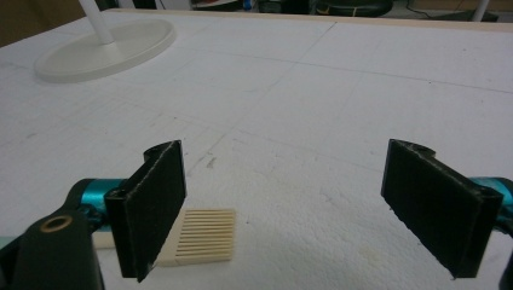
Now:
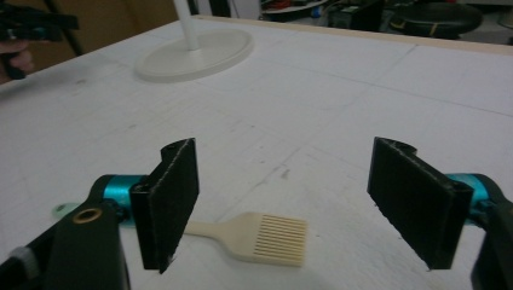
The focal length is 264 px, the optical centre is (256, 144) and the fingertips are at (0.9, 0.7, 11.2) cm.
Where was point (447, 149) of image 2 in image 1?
[368, 115]
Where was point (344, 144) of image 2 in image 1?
[271, 123]
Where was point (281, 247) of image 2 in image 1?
[206, 242]
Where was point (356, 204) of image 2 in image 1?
[285, 183]
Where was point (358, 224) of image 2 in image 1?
[288, 202]
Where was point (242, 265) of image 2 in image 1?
[164, 271]
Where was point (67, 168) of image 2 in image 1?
out of view
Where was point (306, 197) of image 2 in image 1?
[234, 184]
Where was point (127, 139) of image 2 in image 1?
[25, 151]
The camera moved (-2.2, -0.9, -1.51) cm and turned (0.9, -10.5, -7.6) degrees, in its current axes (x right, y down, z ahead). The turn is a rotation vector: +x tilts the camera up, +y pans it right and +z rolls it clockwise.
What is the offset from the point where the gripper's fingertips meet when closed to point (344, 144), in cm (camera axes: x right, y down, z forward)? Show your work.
In image 1: (271, 123)
Lens distortion: small
Corrected for the turn = (271, 123) rotated by (-0.9, 10.5, 7.6) degrees = (323, 132)
Disparity in x = 323 - 344 = -21 px
Pixels from centre = 323 - 256 = 67 px
Depth = (focal length × move right - pixels from centre × move ahead) / disparity = (264 × (-2.2) - 67 × (-1.51)) / (-21) = (-580.8 - (-101.17)) / (-21) = -479.63 / (-21) = 22.8 cm
Right of the camera = (x - centre x) × depth / focal length = (344 - 256) × 22.8 / 264 = 7.6 cm
Down from the camera = (y - centre y) × depth / focal length = (144 - 144) × 22.8 / 264 = 0.0 cm
Offset = (right, down, depth) - fingertips = (7.6, 0.0, 22.8) - (0.9, 0.7, 11.2) = (6.7, -0.7, 11.6) cm
If I closed now, would that point be between the fingertips? no
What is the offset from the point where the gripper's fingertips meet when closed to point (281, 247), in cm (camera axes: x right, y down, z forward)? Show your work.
In image 1: (206, 242)
Lens distortion: small
Corrected for the turn = (206, 242) rotated by (-0.9, 10.5, 7.6) degrees = (242, 240)
Disparity in x = 242 - 281 = -39 px
Pixels from centre = 242 - 256 = -14 px
Depth = (focal length × move right - pixels from centre × move ahead) / disparity = (264 × (-2.2) - (-14) × (-1.51)) / (-39) = (-580.8 - 21.14) / (-39) = -601.94 / (-39) = 15.4 cm
Right of the camera = (x - centre x) × depth / focal length = (281 - 256) × 15.4 / 264 = 1.5 cm
Down from the camera = (y - centre y) × depth / focal length = (247 - 144) × 15.4 / 264 = 6.0 cm
Offset = (right, down, depth) - fingertips = (1.5, 6.0, 15.4) - (0.9, 0.7, 11.2) = (0.6, 5.3, 4.2) cm
If I closed now, would that point be between the fingertips? no
